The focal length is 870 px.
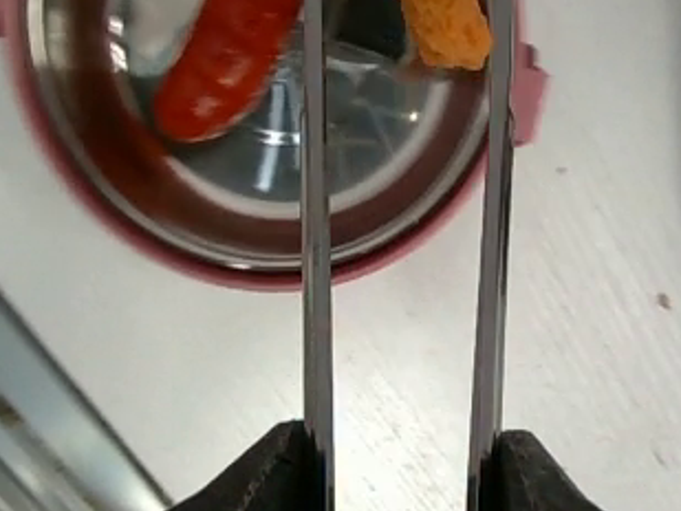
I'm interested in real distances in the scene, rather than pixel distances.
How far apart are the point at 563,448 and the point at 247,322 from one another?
13.7cm

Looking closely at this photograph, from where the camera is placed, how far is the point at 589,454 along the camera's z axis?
34.3cm

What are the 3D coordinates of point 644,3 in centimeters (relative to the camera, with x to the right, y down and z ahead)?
(10.9, -9.0, 31.0)

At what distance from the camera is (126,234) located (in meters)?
0.266

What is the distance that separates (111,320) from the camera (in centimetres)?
33.7

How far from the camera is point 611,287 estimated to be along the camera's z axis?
33.0 centimetres

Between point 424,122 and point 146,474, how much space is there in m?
0.180

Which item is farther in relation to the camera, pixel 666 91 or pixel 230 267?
pixel 666 91

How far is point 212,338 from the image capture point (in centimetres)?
33.7

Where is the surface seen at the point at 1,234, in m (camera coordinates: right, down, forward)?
(-0.122, -0.007, 0.332)

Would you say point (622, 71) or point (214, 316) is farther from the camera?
point (214, 316)

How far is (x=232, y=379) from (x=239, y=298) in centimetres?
3.3

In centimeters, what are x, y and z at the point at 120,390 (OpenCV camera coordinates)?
(-8.4, 5.3, 34.2)

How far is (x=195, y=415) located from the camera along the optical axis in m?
0.343

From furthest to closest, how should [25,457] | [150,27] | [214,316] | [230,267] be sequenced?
[25,457]
[214,316]
[150,27]
[230,267]

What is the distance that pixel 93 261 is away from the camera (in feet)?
1.092

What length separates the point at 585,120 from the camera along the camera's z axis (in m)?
0.318

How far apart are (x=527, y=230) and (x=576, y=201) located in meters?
0.021

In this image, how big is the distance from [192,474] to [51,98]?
15.8 centimetres

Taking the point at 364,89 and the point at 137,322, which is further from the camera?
the point at 137,322

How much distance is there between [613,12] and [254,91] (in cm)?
13.1

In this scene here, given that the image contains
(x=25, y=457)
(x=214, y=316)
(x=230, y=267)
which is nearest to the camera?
(x=230, y=267)

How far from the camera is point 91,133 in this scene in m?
0.276
